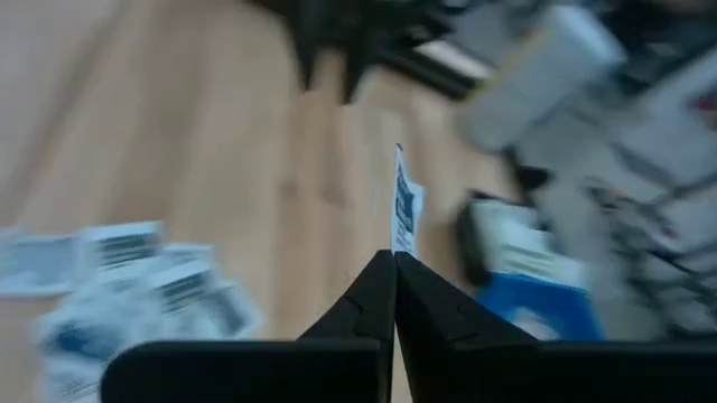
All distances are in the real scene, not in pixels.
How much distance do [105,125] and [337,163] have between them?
8.61 inches

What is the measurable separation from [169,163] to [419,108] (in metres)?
0.374

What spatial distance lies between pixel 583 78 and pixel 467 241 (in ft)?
0.942

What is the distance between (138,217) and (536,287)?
1.295 feet

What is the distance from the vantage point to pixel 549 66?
1.611ft

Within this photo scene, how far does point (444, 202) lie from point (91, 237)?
37.2 cm

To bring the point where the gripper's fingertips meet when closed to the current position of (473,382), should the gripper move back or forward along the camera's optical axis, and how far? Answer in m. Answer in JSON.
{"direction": "back", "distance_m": 0.059}

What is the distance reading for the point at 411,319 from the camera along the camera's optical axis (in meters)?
0.081

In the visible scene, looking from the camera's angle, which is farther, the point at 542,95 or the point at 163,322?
the point at 542,95

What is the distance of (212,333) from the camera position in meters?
0.259

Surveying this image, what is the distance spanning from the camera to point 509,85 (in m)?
0.534

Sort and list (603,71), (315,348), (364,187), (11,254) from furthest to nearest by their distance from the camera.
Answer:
(603,71)
(364,187)
(11,254)
(315,348)

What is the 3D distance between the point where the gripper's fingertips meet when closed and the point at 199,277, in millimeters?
216

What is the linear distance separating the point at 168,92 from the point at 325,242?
0.210 meters

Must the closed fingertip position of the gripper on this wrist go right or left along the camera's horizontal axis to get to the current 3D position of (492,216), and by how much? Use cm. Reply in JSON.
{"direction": "right", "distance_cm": 14.3}

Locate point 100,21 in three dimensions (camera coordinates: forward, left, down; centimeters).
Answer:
(35.1, 25.5, -17.7)

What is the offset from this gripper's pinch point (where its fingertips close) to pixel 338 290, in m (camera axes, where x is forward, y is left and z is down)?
(0.222, 0.031, 0.061)

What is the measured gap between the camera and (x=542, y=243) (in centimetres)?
41.6

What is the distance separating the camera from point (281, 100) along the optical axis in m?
0.421

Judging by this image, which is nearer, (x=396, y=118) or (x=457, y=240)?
(x=457, y=240)

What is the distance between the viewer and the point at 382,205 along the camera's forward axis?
0.414 m

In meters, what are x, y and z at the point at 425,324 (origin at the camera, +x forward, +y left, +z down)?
(0.071, -0.013, 0.024)

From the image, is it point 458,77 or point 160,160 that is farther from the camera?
point 458,77

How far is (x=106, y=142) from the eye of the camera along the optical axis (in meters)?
0.294

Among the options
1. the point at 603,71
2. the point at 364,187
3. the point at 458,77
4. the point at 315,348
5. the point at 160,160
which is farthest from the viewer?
the point at 458,77

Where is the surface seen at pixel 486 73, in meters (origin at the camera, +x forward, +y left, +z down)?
(0.709, -0.246, -0.255)

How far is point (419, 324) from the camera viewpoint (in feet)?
0.245
